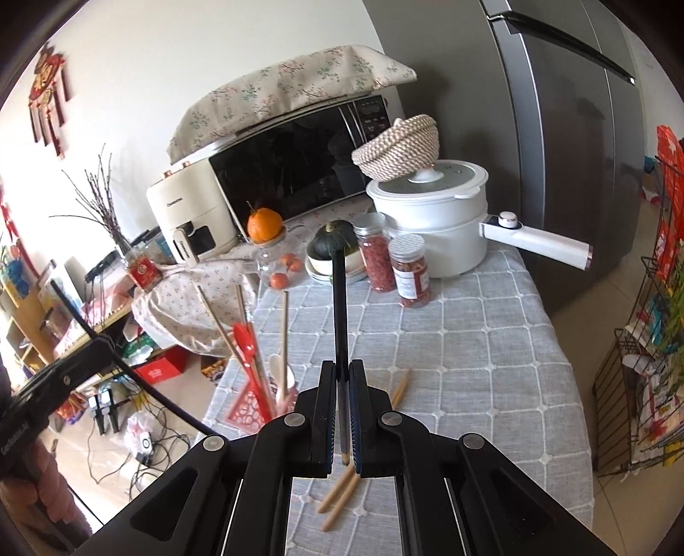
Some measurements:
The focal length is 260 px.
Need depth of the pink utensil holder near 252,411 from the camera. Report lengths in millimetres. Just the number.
308
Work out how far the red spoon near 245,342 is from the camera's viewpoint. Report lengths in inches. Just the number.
11.4
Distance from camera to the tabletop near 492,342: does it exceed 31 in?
No.
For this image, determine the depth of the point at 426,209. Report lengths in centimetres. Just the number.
38.2
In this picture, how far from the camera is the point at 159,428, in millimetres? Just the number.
772
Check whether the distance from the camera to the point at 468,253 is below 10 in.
No.
